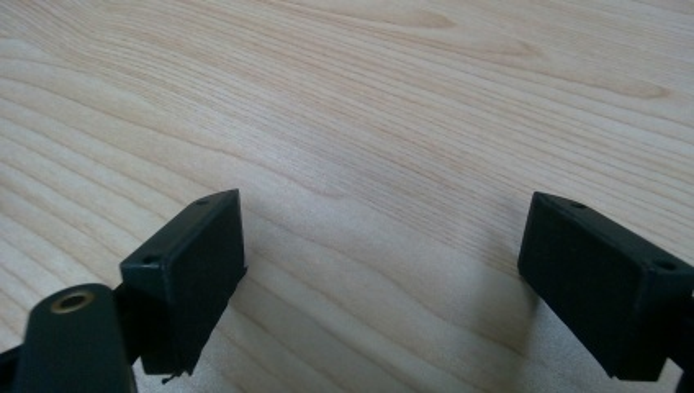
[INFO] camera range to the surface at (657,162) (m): 0.12
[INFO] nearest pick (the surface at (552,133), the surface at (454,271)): surface at (454,271)
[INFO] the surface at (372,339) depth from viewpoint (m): 0.09
